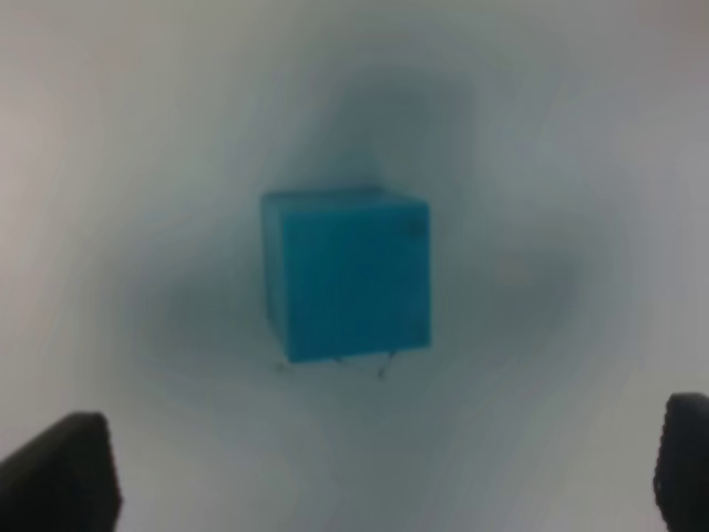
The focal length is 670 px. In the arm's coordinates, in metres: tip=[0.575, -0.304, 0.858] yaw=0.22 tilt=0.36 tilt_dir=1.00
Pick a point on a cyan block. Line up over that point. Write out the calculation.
Cyan block: pixel (346, 274)
Spot straight below the gripper: (303, 354)
Gap right in the picture ≈ 0.011 m
Gap up in the picture ≈ 0.020 m
Picture right, in the arm's axes = (cos(yaw), sin(yaw)) = (cos(0.22), sin(0.22)) = (0.976, 0.218)
Picture up, in the arm's axes = (-sin(yaw), cos(yaw)) = (-0.218, 0.976)
Move = gap right · picture right + gap up · picture up = 0.011 · (0.976, 0.218) + 0.020 · (-0.218, 0.976) = (0.006, 0.022) m
Goal = tip + move = (0.575, -0.304) + (0.006, 0.022) = (0.581, -0.282) m
Distance to move = √(0.006² + 0.022²) = 0.023 m
Lined up already (within 0.02 m)? 0.023 ≥ 0.02, so no
